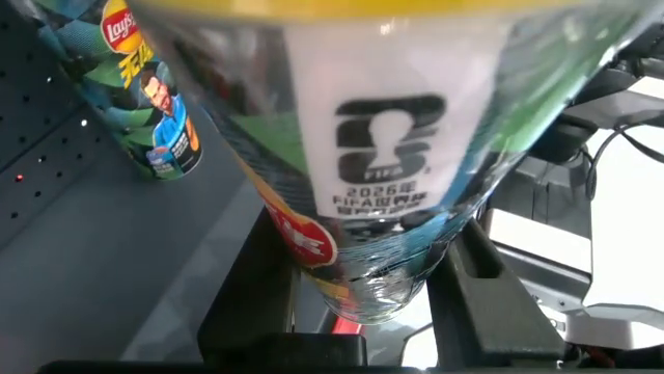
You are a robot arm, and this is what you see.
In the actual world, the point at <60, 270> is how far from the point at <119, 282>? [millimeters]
53

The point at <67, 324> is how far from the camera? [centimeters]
26.1

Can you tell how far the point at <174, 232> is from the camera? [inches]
12.3

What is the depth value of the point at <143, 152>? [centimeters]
31.1

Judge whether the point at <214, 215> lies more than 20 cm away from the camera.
yes

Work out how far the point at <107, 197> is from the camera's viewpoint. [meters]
0.328

